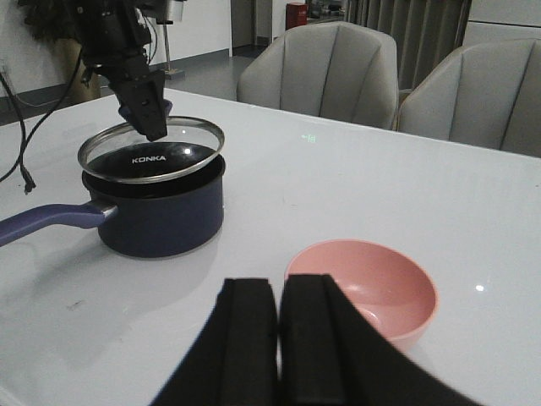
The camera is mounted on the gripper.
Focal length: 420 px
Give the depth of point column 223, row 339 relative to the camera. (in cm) 8.3 cm.
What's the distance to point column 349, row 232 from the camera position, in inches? 21.8 in.
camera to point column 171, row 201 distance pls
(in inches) 17.9 in.
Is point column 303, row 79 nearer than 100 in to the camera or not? Yes.
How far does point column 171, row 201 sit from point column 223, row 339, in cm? 38.5 cm.
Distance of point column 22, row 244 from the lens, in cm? 52.2 cm.
